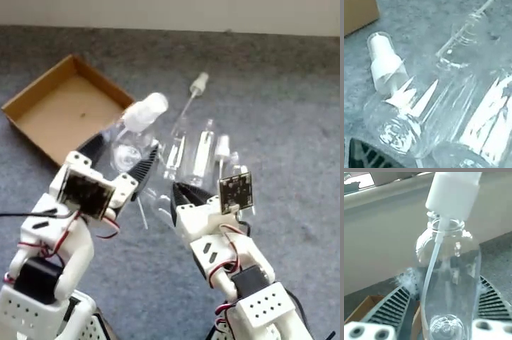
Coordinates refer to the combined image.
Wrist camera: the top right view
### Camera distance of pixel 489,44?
Around 256 millimetres

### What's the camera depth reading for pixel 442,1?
Around 293 millimetres

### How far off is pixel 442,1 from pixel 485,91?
Around 98 millimetres

